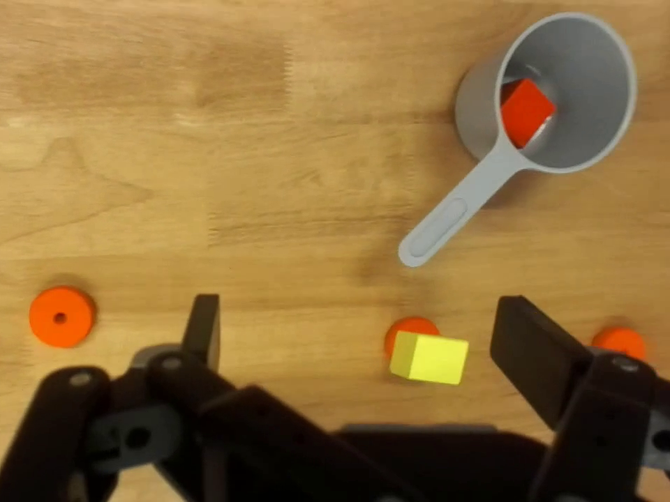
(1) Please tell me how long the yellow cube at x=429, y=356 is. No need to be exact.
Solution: About 4 cm.
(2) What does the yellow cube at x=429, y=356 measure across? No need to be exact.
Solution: About 3 cm.
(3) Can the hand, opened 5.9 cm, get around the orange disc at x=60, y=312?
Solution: Yep.
